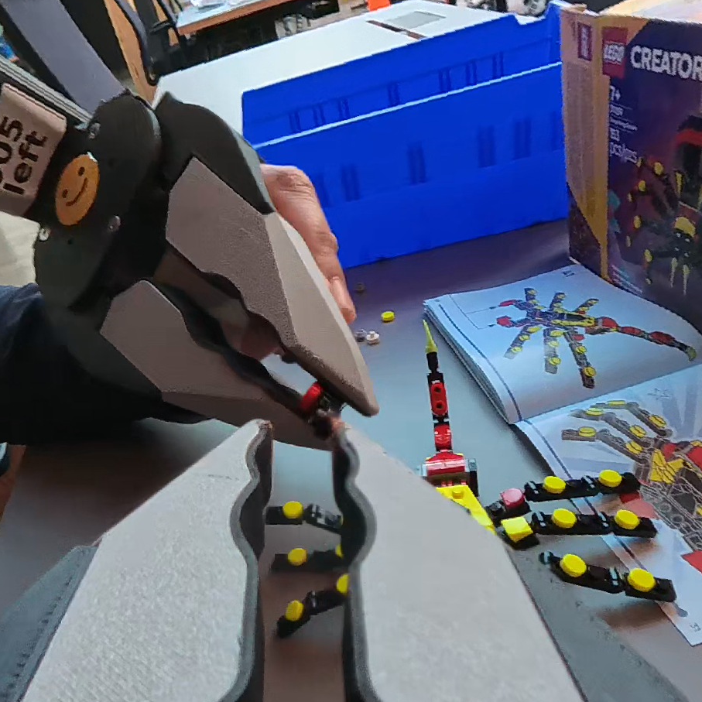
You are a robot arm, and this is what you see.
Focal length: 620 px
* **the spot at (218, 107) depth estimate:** 1276 mm
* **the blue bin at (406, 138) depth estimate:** 458 mm
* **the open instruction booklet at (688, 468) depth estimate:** 263 mm
